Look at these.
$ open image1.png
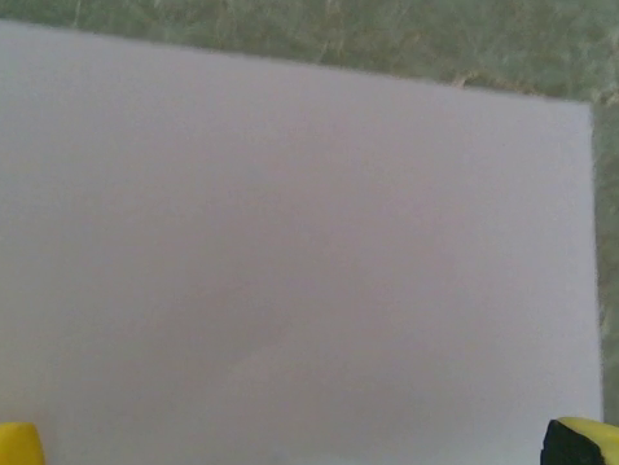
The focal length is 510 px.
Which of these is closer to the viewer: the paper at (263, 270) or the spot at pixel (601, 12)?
The paper at (263, 270)
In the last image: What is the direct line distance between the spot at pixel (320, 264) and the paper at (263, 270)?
0.013 m
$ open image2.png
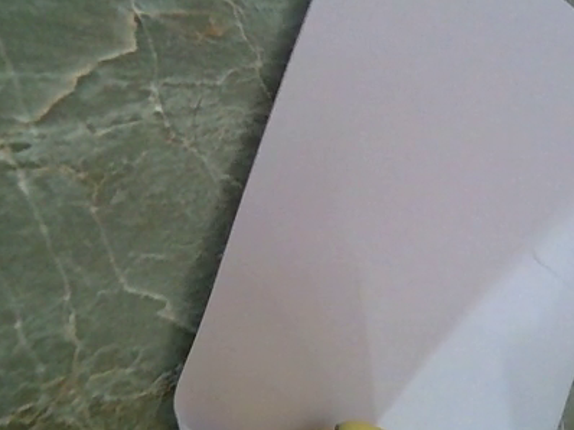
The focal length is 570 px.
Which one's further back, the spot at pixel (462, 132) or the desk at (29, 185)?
The spot at pixel (462, 132)
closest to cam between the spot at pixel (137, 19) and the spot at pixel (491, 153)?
The spot at pixel (137, 19)
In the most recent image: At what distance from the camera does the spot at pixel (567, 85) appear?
0.134 m
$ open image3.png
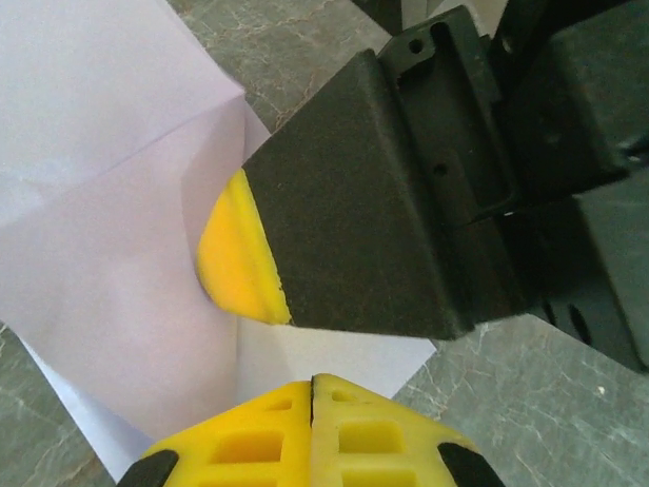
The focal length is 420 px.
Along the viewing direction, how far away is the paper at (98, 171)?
0.120 m
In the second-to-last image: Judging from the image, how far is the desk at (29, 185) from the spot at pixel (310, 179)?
0.040 m
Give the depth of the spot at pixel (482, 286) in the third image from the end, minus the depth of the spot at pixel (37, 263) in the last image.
0.022 m
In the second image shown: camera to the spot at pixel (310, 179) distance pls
0.089 m
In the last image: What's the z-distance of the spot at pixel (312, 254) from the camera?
0.084 m
